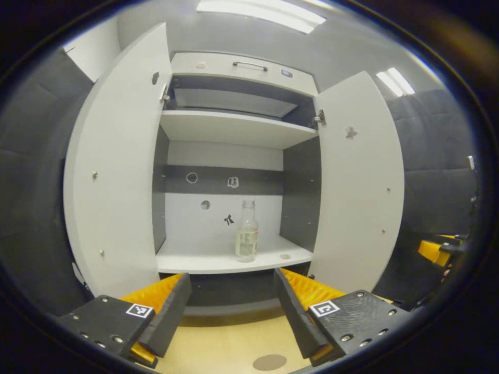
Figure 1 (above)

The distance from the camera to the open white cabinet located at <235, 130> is 53.3 cm.
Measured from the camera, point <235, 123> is 47.7 cm away.
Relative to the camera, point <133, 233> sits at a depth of 22.2 cm.
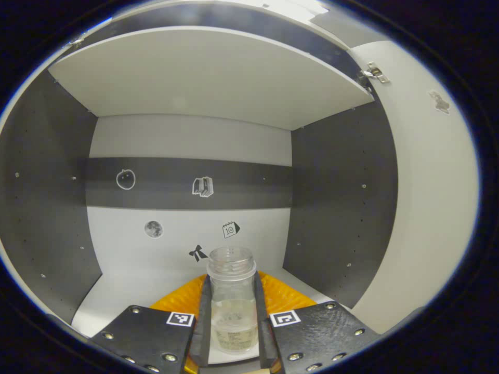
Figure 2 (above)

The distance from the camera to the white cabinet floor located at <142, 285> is 26.3 cm.
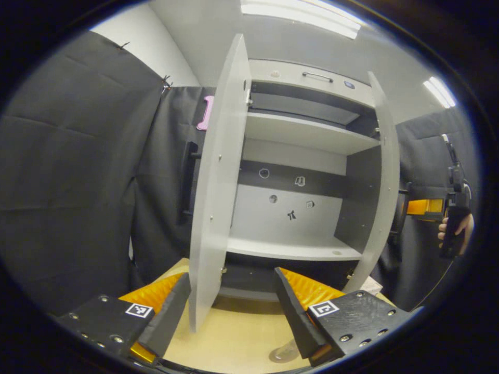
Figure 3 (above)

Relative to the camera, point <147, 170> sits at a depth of 91.4 cm.
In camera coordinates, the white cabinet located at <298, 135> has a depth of 60.6 cm.
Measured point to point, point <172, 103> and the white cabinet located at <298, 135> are 93.9 cm apart.
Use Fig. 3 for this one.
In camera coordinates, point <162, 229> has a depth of 90.9 cm.
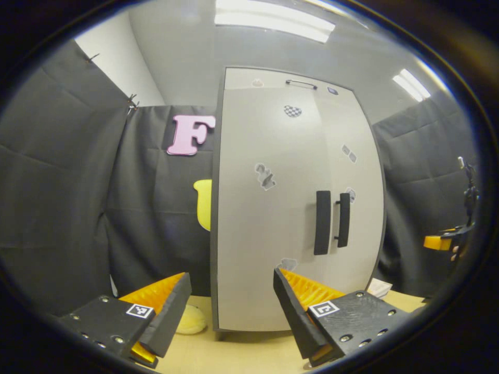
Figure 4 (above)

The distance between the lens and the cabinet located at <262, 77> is 29.5 cm.
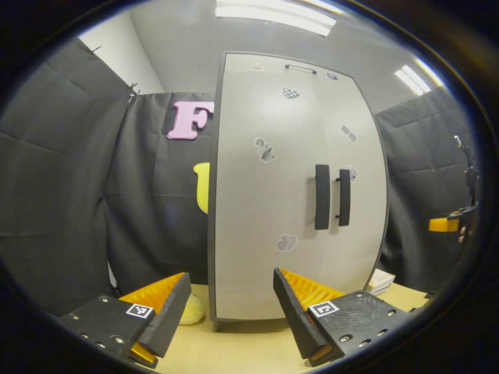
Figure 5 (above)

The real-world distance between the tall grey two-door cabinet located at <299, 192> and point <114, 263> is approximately 81.6 cm.
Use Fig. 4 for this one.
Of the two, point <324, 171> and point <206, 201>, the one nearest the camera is point <324, 171>.
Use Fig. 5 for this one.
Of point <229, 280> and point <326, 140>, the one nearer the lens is point <229, 280>.
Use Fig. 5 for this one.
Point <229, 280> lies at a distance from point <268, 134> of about 25.7 cm.
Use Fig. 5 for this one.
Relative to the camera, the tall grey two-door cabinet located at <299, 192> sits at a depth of 23.8 cm.
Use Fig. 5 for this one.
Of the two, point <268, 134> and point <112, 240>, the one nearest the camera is point <268, 134>.
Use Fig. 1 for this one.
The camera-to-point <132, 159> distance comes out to 21.9 cm.
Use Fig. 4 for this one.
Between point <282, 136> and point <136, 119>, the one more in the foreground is point <282, 136>.
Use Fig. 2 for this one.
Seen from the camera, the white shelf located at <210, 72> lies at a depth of 18.8 cm.
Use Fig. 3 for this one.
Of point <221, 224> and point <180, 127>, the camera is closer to point <221, 224>.
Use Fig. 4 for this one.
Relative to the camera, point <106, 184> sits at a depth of 51.5 cm.
